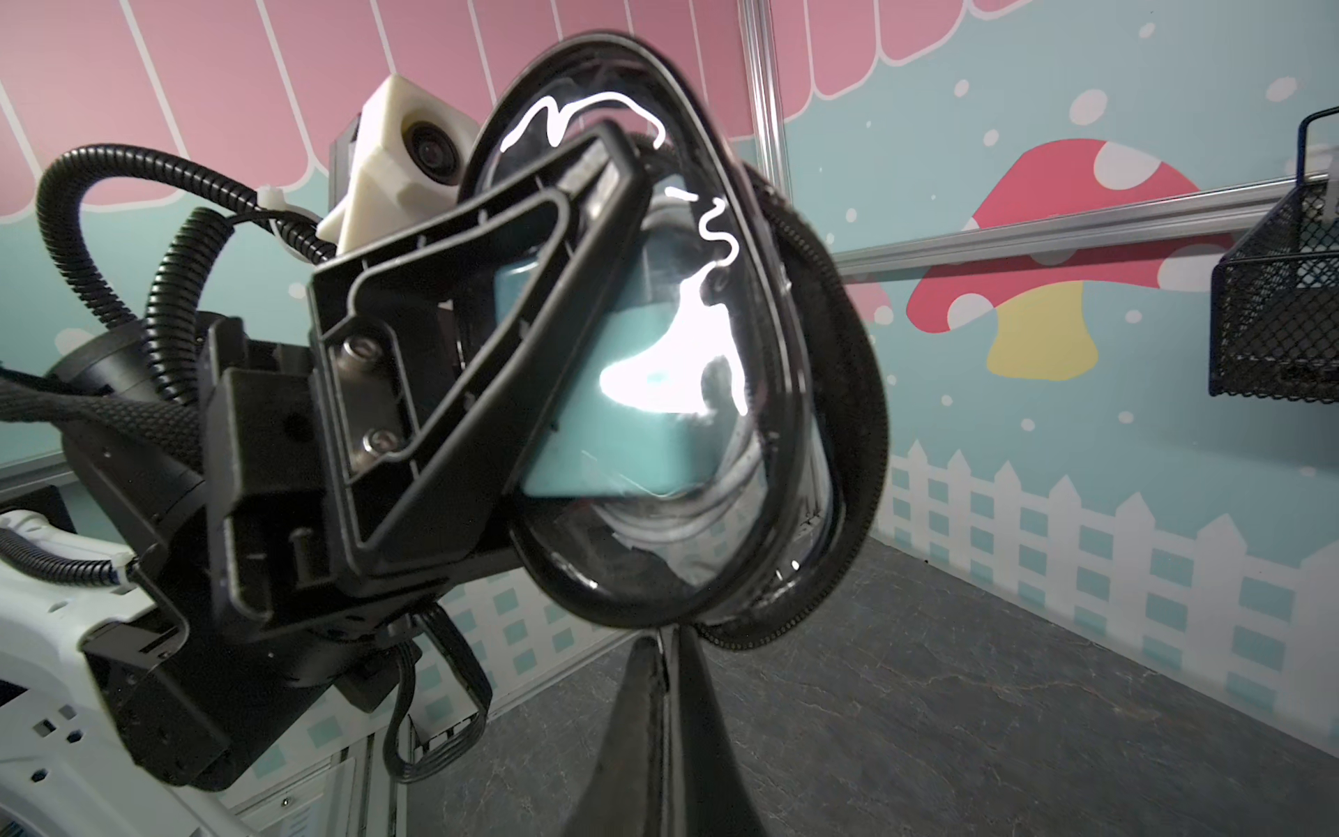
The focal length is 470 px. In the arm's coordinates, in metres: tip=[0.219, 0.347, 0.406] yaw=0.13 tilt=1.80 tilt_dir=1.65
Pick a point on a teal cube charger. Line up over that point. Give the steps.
Teal cube charger: pixel (616, 443)
Going straight down, the gripper lands at: (661, 672)
Gap right in the picture ≈ 0.001 m
Gap up in the picture ≈ 0.000 m
Picture right, in the arm's axes = (cos(yaw), sin(yaw)) = (cos(0.13), sin(0.13)) = (0.992, 0.130)
Picture up, in the arm's axes = (-sin(yaw), cos(yaw)) = (-0.130, 0.992)
Move = gap right · picture right + gap up · picture up = 0.001 · (0.992, 0.130) + 0.000 · (-0.130, 0.992) = (0.001, 0.000) m
New position = tip + move = (0.219, 0.347) + (0.001, 0.000) = (0.220, 0.347) m
Length of the move = √(0.001² + 0.000²) = 0.001 m
Lined up before moving (within 0.02 m)? 0.001 < 0.02, so yes
